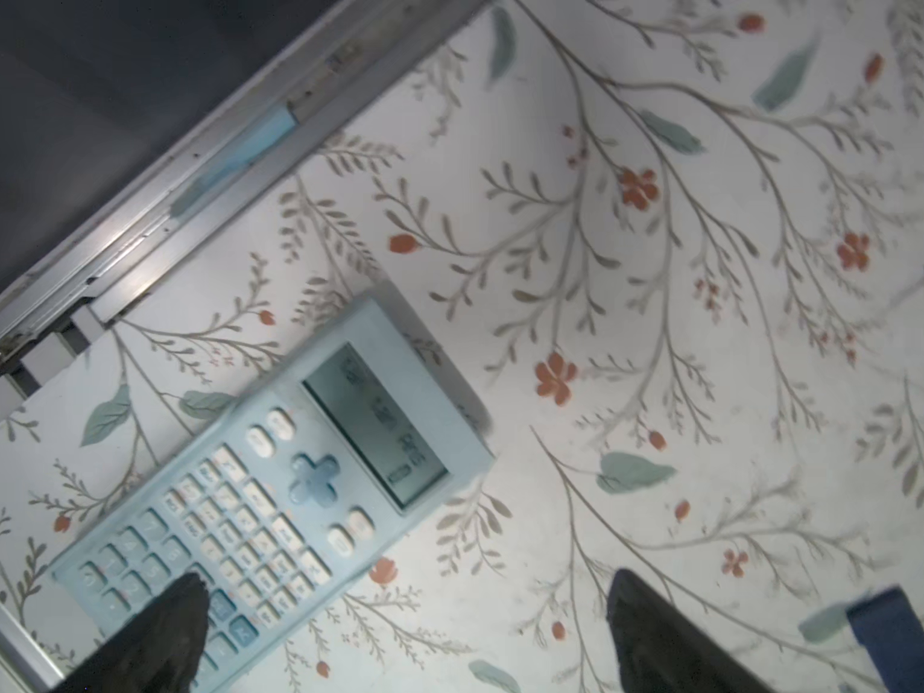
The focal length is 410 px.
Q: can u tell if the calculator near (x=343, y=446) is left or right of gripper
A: Left
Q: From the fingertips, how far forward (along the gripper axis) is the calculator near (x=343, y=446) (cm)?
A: 6.1 cm
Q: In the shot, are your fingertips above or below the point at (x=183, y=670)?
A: Above
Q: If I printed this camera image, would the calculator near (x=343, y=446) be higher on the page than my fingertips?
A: Yes
